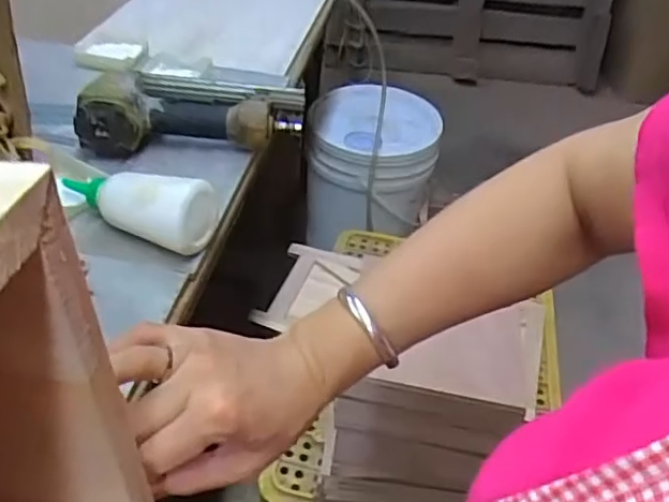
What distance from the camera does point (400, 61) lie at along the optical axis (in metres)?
2.47

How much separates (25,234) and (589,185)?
29.5 centimetres

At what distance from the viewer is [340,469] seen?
2.326 feet

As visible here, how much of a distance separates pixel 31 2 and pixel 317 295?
27.28 inches

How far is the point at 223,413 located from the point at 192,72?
1.920 feet

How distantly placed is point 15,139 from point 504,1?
2319mm

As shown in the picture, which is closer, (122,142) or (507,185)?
(507,185)

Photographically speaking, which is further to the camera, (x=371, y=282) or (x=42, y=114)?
(x=42, y=114)

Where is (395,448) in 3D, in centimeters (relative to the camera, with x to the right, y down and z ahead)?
(6.4, 20.7, 67.3)

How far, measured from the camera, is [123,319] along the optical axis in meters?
0.51

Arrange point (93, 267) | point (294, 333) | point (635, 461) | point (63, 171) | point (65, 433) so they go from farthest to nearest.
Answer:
point (63, 171) > point (93, 267) > point (294, 333) > point (65, 433) > point (635, 461)

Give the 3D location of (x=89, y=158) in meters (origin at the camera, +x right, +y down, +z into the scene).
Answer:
(-0.253, -0.096, 0.661)

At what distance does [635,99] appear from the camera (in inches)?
101.60

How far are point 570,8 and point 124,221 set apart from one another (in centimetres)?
240.4

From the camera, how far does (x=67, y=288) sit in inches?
8.98

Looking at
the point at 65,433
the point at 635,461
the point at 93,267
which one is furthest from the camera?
the point at 93,267

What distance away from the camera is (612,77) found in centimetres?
243.6

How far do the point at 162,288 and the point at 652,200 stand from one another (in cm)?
37.8

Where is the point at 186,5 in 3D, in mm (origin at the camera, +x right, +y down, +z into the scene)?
(-276, -455, 1191)

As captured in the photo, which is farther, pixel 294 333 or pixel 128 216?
pixel 128 216

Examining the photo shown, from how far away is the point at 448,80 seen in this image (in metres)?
2.48

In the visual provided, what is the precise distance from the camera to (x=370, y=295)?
16.17 inches

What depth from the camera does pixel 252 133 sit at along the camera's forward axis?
682mm
